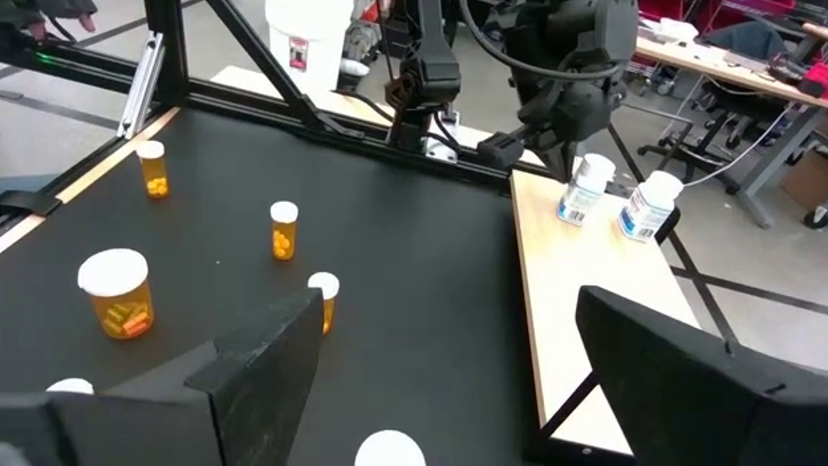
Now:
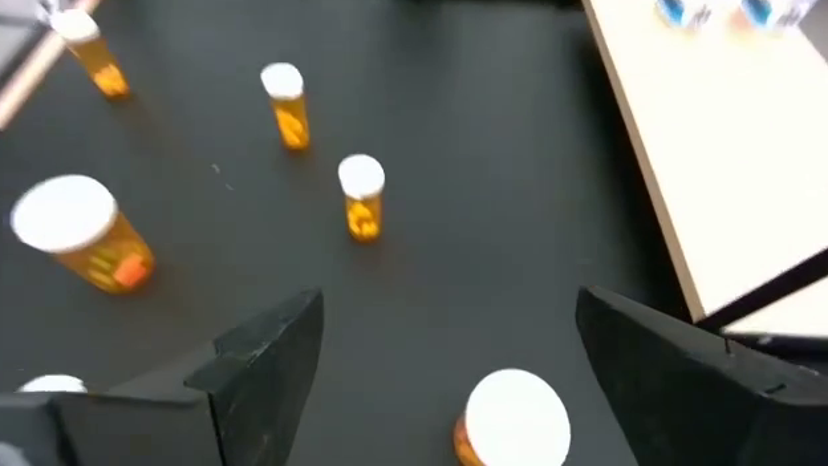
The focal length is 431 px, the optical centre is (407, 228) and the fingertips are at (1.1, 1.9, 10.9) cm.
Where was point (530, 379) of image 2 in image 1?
[403, 439]
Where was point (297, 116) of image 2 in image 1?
[288, 236]
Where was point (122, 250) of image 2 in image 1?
[135, 308]
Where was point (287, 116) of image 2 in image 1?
[280, 235]
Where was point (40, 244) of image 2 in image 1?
[89, 290]
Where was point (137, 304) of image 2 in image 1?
[132, 349]
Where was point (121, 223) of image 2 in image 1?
[143, 288]
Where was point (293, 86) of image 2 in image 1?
[290, 217]
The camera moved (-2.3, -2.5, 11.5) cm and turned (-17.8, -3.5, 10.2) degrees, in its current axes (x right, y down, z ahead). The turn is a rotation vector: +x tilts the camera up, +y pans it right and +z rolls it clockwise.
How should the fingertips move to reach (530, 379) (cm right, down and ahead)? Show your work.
In image 1: (403, 439)
Lens distortion: small
Without the rotation = (403, 439) rotated by (17.8, 3.5, -10.2) degrees = (451, 287)
Parallax in y = 287 - 379 = -92 px
Pixels from centre = 287 - 228 = 59 px
Depth = (focal length × move down - pixels from centre × move ahead) / parallax = (431 × (-2.5) - 59 × 11.5) / (-92) = (-1077.5 - 678.5) / (-92) = -1756 / (-92) = 19.1 cm
Right of the camera = (x - centre x) × depth / focal length = (530 - 407) × 19.1 / 431 = 5.5 cm
Down from the camera = (y - centre y) × depth / focal length = (379 - 228) × 19.1 / 431 = 6.7 cm
From the fingertips = (right, down, depth) - fingertips = (5.5, 6.7, 19.1) - (1.1, 1.9, 10.9) = (4.4, 4.8, 8.2) cm
Between the fingers? no
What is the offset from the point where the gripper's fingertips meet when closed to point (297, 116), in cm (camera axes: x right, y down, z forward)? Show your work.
In image 1: (288, 236)
Lens distortion: small
Without the rotation = (288, 236) rotated by (17.8, 3.5, -10.2) degrees = (303, 120)
Parallax in x = 303 - 297 = 6 px, too small to triangulate
Depth ≈ 32.4 cm
Right of the camera = (x - centre x) × depth / focal length = (297 - 407) × 32.4 / 431 = -8.3 cm
Down from the camera = (y - centre y) × depth / focal length = (116 - 228) × 32.4 / 431 = -8.4 cm
From the fingertips = (right, down, depth) - fingertips = (-8.3, -8.4, 32.4) - (1.1, 1.9, 10.9) = (-9.4, -10.3, 21.5) cm
Between the fingers? no
